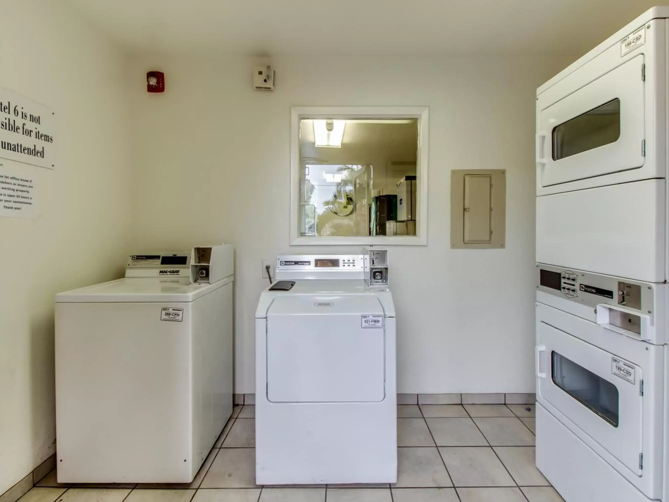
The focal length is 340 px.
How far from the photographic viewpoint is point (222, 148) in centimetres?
248

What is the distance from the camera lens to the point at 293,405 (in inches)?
63.6

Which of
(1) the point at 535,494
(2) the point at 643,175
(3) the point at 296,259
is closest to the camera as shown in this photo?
(2) the point at 643,175

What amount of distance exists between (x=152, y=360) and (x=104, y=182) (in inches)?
50.9

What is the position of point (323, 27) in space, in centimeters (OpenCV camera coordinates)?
(-7, -137, 209)

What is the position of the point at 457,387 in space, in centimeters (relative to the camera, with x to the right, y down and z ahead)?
(91, 101, 248)

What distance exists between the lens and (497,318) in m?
2.46

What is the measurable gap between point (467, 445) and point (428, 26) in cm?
253

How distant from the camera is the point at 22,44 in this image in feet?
5.51

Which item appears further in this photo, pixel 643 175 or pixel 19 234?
pixel 19 234

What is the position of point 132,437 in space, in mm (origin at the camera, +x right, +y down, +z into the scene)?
(-975, 899, 1679)

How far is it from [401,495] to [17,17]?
2896mm

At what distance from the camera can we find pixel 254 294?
250 cm

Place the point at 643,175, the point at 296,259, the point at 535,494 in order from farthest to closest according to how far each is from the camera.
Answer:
the point at 296,259
the point at 535,494
the point at 643,175

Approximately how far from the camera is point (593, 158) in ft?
4.26

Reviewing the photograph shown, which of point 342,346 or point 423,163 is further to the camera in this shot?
point 423,163

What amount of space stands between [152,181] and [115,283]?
2.69 feet

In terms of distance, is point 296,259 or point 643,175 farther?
point 296,259

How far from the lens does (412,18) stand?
1973 millimetres

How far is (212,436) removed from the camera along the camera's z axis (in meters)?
1.97

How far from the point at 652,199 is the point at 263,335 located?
1.59m

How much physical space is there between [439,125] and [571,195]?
4.01 feet

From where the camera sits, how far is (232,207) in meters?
2.49
